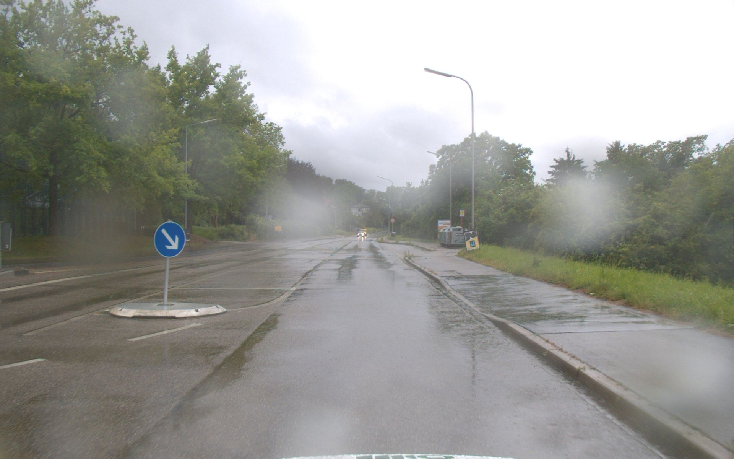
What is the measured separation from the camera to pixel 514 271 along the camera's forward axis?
18078 mm

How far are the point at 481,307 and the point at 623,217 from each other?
1903 centimetres

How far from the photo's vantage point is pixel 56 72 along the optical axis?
25.2m

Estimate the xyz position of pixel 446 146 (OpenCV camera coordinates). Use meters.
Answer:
(8.77, -8.96, 73.44)

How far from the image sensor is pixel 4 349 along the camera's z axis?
7.53 m

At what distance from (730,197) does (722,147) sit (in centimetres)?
442

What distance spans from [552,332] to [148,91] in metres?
26.0

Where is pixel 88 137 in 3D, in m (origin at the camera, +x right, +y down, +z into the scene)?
(-12.67, -3.76, 27.51)

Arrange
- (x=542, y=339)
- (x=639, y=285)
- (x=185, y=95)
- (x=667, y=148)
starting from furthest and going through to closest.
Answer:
(x=667, y=148) → (x=185, y=95) → (x=639, y=285) → (x=542, y=339)

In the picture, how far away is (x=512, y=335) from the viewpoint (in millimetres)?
8636

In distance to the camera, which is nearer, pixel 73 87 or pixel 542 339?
pixel 542 339

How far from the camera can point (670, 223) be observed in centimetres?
2744

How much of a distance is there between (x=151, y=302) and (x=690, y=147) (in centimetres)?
6513

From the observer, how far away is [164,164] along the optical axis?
123ft

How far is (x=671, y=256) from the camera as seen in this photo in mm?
26378

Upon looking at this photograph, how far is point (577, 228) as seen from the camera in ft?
98.6

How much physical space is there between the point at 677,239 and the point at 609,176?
2460 cm

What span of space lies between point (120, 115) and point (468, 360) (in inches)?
1334

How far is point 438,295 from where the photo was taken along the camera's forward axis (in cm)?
1386

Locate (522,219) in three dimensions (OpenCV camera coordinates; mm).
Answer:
(10829, -455, 44817)

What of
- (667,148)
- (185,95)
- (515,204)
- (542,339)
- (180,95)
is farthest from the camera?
(667,148)

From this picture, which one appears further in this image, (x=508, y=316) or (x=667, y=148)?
(x=667, y=148)

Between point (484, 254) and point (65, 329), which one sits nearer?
point (65, 329)
